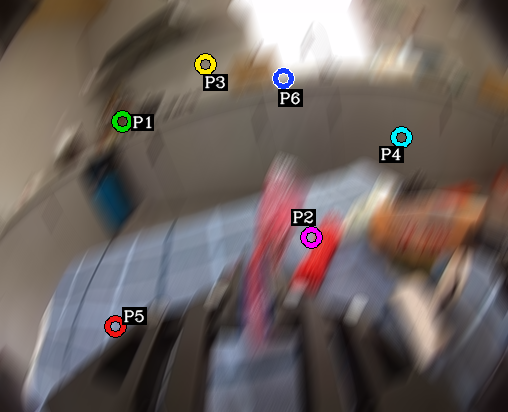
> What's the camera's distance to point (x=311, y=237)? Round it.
30 centimeters
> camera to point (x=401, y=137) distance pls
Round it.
87 centimeters
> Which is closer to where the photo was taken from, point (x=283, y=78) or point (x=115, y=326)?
Point (x=115, y=326)
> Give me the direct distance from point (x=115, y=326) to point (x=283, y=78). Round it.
173 centimeters
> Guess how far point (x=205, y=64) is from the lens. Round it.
136 centimeters
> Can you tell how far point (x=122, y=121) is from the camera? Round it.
176 centimeters
